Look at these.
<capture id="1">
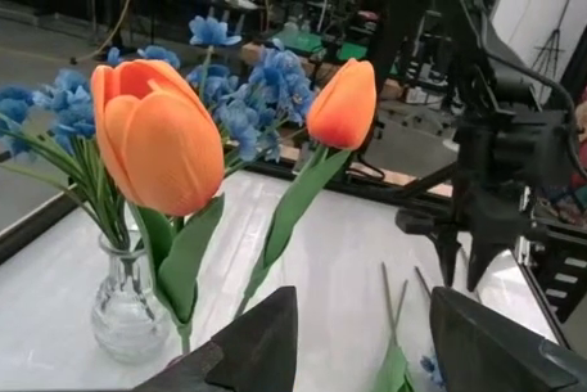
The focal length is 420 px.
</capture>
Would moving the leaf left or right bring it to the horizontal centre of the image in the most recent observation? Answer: Right.
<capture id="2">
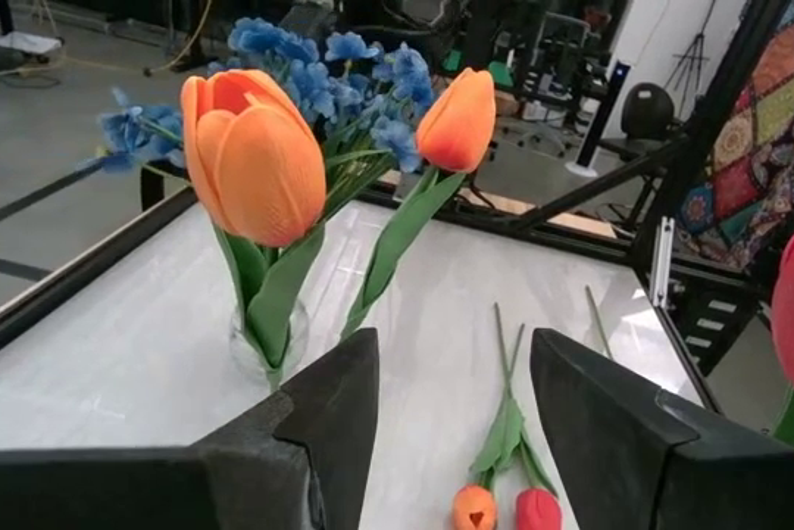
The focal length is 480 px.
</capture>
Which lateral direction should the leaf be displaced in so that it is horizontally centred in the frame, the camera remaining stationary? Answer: Right.
